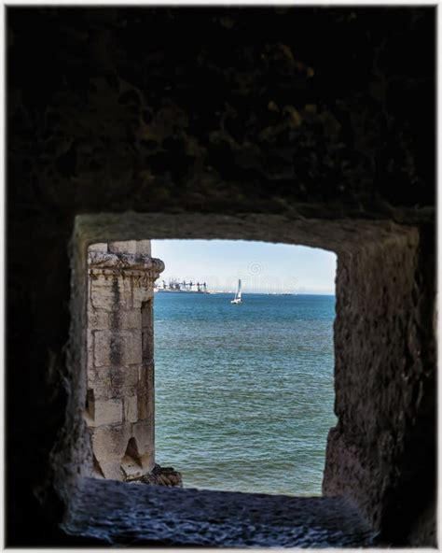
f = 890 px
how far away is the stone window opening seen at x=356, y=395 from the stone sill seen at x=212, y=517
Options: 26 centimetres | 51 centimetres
51 centimetres
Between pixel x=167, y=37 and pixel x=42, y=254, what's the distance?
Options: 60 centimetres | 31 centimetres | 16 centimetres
60 centimetres
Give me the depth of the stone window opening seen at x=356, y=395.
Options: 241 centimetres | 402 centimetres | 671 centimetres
241 centimetres
